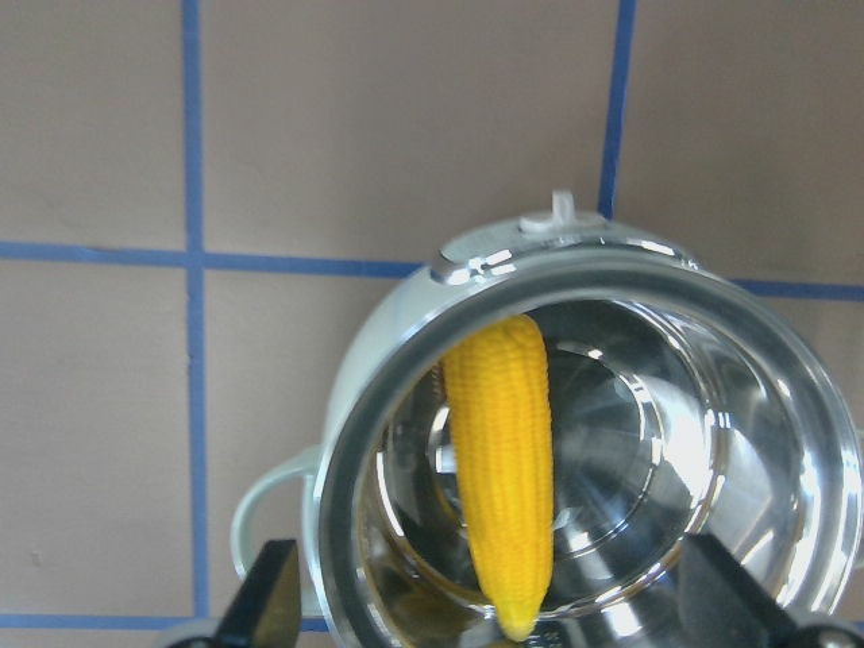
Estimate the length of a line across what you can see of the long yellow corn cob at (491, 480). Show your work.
Real size ≈ 4.6 cm
Opposite edges: (458, 484), (551, 474)
Size in the image = √((551 − 458)² + (484 − 474)²) = 94 px
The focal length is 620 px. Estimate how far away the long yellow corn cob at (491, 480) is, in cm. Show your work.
Distance = focal length × real size / size in the image = 620 × 4.6 / 94 = 30.3 cm
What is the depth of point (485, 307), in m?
0.251
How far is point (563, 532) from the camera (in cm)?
37.0
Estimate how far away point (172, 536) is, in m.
0.393
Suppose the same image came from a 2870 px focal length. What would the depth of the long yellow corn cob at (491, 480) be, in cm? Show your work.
Distance = focal length × real size / size in the image = 2870 × 4.6 / 94 = 140.4 cm
